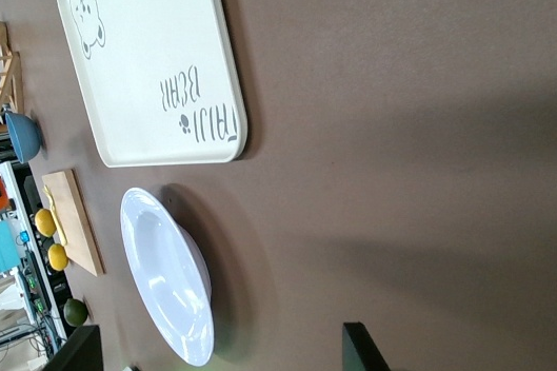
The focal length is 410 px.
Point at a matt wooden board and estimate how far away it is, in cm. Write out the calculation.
Location: (82, 252)
Opposite edges: (57, 173), (89, 271)
Size in the image = √((89 − 57)² + (271 − 173)²) = 103 px
Physical size ≈ 23.7 cm
Depth = focal length × physical size / size in the image = 410 × 23.7 / 103 = 94.3 cm
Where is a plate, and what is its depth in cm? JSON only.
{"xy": [166, 262], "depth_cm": 52.5}
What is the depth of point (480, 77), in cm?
17.5
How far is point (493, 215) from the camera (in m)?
0.19
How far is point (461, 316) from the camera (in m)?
0.21
